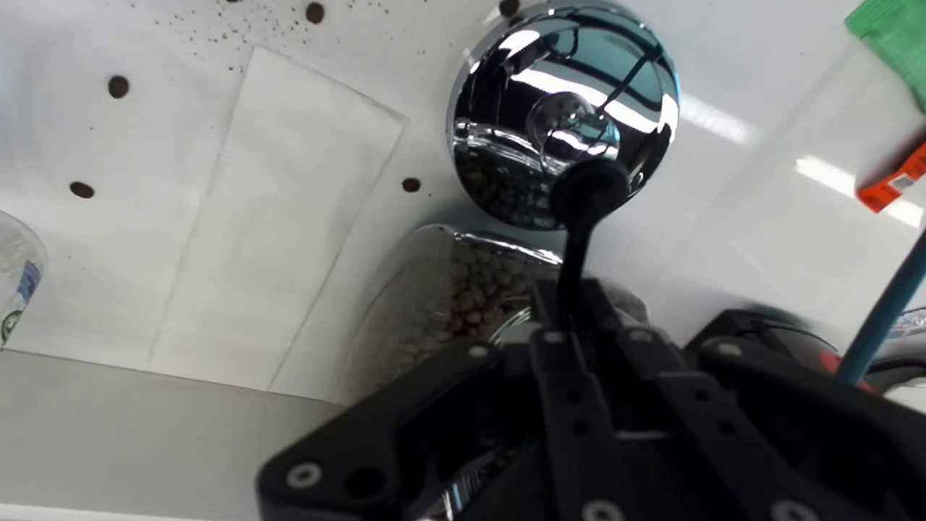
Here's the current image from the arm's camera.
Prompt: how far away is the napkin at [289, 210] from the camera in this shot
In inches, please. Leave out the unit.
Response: 12.2

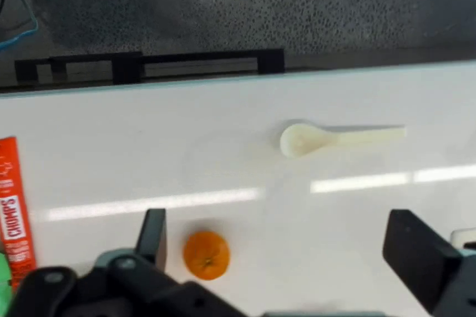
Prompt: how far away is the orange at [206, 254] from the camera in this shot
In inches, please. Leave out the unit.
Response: 17.3

